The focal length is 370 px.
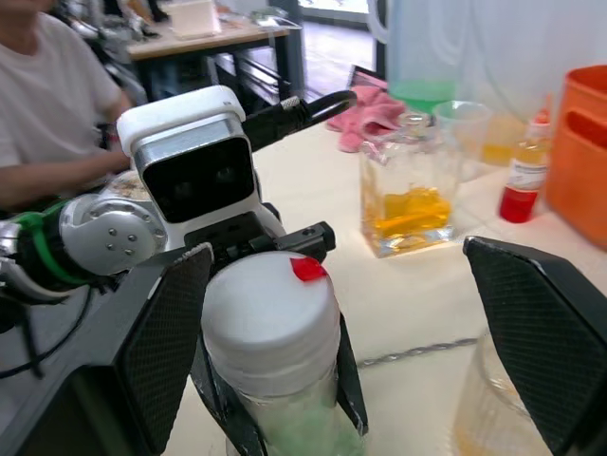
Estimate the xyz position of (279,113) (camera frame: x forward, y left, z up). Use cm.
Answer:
(17.8, 1.2, 5.3)

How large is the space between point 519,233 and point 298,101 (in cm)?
35.6

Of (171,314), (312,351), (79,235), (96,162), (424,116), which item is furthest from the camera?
(96,162)

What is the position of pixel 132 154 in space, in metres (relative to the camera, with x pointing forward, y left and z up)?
(0.129, 0.060, 0.025)

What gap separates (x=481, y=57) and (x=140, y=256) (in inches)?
21.24

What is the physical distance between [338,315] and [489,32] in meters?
0.554

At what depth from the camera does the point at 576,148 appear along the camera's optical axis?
381 mm

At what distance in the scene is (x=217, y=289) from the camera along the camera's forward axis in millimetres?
115

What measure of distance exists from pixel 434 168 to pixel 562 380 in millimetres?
321

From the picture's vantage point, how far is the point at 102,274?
0.828 feet

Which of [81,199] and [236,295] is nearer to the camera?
[236,295]

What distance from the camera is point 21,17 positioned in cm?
81.3

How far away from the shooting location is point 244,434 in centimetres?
11.5

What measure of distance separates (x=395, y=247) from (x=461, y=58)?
35.2 centimetres

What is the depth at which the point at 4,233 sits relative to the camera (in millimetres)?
249

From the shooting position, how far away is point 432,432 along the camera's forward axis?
0.817 feet

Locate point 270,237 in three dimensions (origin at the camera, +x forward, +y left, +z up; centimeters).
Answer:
(16.4, 1.4, -0.5)

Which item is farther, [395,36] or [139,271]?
[395,36]

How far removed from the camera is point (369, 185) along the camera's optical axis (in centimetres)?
38.6

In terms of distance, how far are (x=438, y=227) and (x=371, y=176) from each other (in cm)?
9.9

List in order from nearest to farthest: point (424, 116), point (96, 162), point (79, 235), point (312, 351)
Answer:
point (312, 351) < point (79, 235) < point (424, 116) < point (96, 162)

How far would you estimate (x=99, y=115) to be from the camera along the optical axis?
979 millimetres
